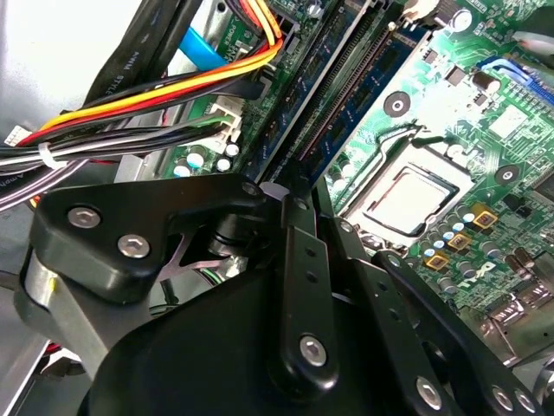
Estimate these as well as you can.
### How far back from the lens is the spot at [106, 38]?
Roughly 15.3 centimetres.

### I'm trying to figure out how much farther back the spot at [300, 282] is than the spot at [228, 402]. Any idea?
Roughly 2.5 centimetres.

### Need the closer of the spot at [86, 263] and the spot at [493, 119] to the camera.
The spot at [86, 263].

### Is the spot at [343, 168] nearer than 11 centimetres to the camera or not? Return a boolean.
False

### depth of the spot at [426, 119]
Roughly 15.8 centimetres.

